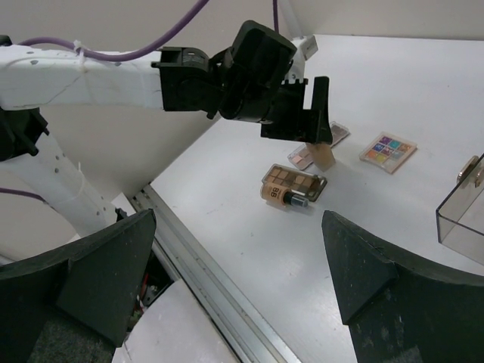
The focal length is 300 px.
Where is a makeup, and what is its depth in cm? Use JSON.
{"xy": [280, 194], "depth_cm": 54.5}
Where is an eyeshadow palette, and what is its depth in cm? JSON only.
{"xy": [389, 150], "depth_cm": 53.3}
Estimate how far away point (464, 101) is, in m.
0.531
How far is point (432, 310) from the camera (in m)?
0.060
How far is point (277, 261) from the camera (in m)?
0.500
